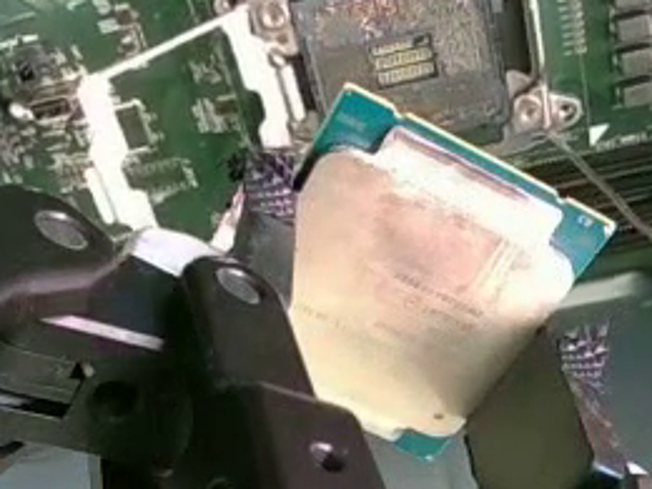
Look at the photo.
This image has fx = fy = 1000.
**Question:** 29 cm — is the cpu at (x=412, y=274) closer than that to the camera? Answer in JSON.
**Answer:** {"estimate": true}

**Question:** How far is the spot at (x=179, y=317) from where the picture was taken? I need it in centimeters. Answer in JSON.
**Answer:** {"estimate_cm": 11.0}

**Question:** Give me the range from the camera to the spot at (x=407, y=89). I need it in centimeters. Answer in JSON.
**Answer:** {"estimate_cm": 31.8}

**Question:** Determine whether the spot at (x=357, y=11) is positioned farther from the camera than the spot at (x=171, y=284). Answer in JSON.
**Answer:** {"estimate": true}

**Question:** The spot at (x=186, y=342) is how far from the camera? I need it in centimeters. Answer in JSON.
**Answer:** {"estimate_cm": 10.5}

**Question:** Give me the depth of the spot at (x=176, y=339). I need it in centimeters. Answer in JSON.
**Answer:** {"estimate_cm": 10.8}

